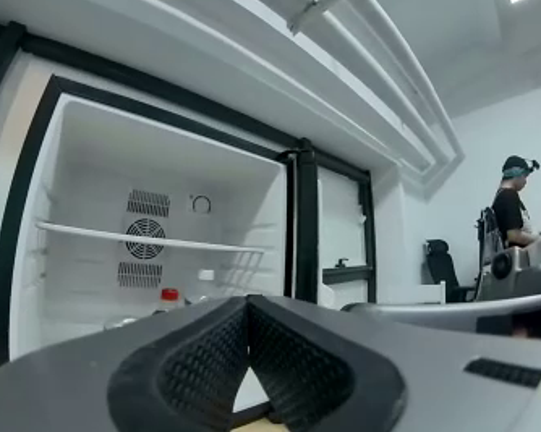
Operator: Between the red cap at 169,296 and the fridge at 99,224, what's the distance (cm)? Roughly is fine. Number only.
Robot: 19
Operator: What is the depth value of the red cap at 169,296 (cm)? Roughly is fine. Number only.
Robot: 40
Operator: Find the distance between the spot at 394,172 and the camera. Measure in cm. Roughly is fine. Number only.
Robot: 198
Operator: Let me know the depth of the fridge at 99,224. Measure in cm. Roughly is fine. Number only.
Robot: 40
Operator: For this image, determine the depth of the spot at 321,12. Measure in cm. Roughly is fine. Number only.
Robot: 77
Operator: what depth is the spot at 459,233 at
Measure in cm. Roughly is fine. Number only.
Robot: 232
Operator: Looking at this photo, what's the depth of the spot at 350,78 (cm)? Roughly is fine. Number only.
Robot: 133
